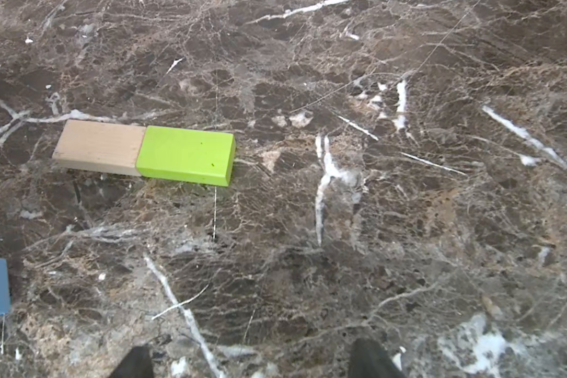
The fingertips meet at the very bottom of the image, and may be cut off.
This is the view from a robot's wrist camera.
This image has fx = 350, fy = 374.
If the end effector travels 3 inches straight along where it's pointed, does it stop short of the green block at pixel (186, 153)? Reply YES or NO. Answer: YES
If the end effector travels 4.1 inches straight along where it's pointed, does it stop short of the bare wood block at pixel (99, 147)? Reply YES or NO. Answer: YES
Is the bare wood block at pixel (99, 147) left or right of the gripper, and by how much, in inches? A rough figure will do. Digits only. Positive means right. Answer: -4
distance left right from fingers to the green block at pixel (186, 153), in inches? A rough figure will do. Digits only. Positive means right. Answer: -2
